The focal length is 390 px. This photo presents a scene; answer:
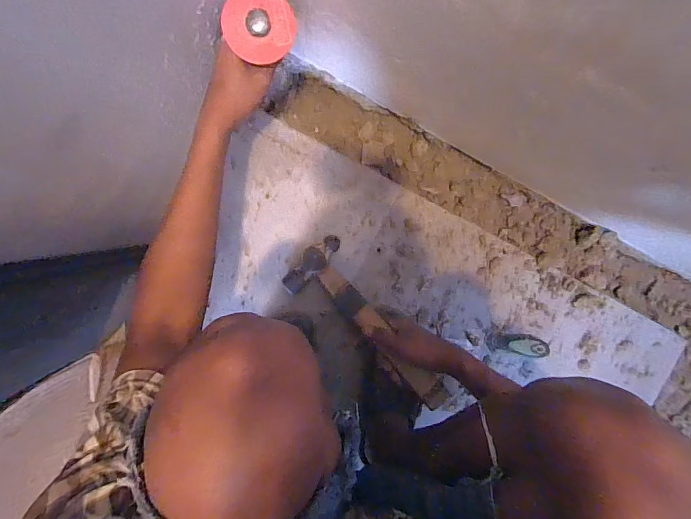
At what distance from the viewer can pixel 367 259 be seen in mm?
657

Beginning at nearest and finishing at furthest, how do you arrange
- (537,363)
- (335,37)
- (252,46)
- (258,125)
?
(252,46)
(335,37)
(258,125)
(537,363)

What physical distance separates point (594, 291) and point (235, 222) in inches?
25.09

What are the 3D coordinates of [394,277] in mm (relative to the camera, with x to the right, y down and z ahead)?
(84, 31, 664)

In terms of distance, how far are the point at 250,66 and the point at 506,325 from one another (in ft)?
1.875

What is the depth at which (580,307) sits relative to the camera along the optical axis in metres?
0.695

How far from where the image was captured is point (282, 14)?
42.8 centimetres

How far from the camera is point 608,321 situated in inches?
27.81

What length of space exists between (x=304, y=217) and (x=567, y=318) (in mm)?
498

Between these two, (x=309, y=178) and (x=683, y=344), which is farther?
(x=683, y=344)

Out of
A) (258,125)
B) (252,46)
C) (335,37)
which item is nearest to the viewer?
(252,46)

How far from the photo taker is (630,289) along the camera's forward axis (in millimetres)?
769

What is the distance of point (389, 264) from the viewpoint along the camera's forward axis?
26.08 inches

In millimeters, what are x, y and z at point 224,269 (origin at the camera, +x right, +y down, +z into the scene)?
(-199, 16, 635)

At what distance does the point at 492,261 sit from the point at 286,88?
457 mm

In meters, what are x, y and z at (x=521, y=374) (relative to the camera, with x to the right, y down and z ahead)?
(0.312, 0.204, 0.694)

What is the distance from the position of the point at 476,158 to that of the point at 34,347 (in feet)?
2.087

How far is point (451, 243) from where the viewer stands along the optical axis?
2.201 feet

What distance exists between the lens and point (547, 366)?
693 mm

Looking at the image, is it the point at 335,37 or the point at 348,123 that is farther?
the point at 348,123

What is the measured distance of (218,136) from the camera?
0.439 meters

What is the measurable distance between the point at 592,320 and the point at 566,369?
3.95 inches

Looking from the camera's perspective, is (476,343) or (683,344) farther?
(683,344)
